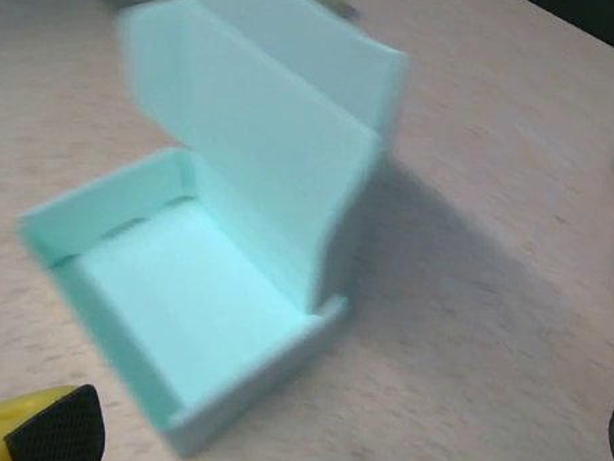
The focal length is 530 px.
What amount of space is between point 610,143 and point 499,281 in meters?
0.21

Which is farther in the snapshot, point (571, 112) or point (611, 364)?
point (571, 112)

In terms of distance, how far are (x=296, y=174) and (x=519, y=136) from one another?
0.27 m

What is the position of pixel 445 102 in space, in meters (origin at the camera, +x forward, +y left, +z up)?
(0.462, -0.125, 0.115)

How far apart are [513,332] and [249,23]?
22.9 centimetres

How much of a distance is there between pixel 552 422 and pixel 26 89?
0.45 metres

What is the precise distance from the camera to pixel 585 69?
0.52 m

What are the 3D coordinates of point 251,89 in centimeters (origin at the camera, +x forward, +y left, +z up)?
(24.8, 2.5, 6.6)

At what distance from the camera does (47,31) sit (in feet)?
1.62

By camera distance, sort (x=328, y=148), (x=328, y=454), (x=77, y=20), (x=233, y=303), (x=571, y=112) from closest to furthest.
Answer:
(x=328, y=148)
(x=328, y=454)
(x=233, y=303)
(x=571, y=112)
(x=77, y=20)

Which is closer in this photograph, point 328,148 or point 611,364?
point 328,148

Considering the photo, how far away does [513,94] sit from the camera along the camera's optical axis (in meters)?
0.48

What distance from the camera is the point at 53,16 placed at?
0.51m

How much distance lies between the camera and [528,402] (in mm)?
283

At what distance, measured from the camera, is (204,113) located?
290 mm

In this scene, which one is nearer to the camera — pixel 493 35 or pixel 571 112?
pixel 571 112

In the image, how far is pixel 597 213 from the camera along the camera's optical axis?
15.04 inches

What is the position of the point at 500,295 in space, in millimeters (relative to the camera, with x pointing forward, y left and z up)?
(329, -124, -41)

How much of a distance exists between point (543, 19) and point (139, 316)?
1.806 ft

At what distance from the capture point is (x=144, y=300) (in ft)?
1.02

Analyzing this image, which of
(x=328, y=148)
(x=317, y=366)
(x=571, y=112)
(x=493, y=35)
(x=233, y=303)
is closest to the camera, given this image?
(x=328, y=148)

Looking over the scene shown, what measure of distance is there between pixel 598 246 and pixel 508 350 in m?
0.12

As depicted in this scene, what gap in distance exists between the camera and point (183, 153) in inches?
13.31
